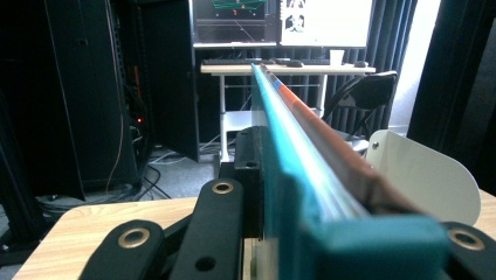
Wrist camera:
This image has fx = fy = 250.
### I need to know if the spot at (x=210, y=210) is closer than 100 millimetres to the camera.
Yep

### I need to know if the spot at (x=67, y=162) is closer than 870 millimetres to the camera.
Nope

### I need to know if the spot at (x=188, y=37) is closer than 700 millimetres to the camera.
Nope

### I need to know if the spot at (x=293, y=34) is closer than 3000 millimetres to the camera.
Yep

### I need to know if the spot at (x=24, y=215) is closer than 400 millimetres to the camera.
Nope

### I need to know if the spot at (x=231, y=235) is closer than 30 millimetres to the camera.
Nope

